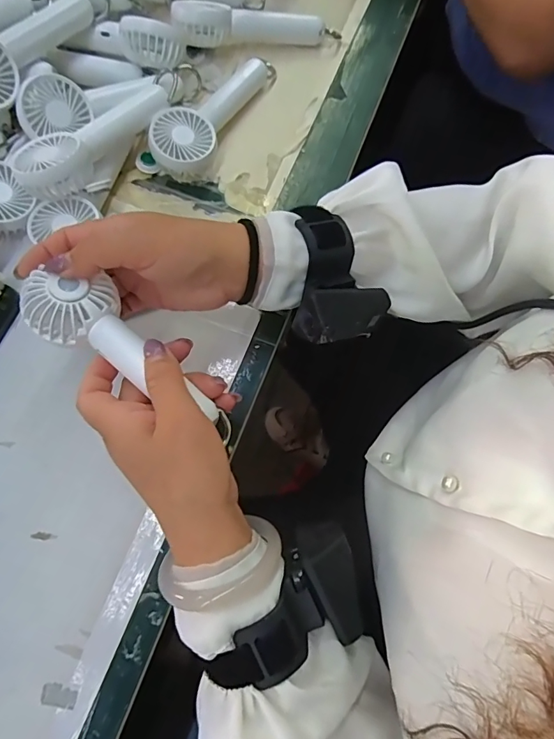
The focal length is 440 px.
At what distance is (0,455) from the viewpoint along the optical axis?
0.332 meters

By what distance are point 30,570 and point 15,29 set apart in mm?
428

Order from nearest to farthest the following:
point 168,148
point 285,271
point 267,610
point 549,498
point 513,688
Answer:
point 513,688 < point 549,498 < point 267,610 < point 285,271 < point 168,148

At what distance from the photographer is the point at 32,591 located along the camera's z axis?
0.306m

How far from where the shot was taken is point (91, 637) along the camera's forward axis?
0.302 meters

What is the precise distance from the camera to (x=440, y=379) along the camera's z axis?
1.197 ft

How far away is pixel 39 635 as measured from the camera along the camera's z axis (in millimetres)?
300

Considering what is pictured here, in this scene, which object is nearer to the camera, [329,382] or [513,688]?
[513,688]

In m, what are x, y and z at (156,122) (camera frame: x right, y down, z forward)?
(-0.104, -0.212, 0.372)

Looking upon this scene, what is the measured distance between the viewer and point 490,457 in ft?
0.789

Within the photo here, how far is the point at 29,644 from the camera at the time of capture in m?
0.299

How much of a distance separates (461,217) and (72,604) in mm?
388

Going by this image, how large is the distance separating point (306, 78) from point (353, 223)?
23.5 cm

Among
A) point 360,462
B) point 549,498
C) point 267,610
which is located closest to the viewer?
point 549,498

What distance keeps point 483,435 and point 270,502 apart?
0.309 m

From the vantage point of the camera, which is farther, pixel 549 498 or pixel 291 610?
pixel 291 610

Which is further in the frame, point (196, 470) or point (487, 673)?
point (196, 470)

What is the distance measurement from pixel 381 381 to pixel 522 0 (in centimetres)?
39.1

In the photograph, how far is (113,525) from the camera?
329 mm

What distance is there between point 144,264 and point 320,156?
0.777 feet

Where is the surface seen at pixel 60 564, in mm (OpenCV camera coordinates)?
(-156, 140, 313)

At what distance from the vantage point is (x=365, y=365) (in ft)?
1.834

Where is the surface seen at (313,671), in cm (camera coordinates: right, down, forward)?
(2.0, 16.6, 24.3)
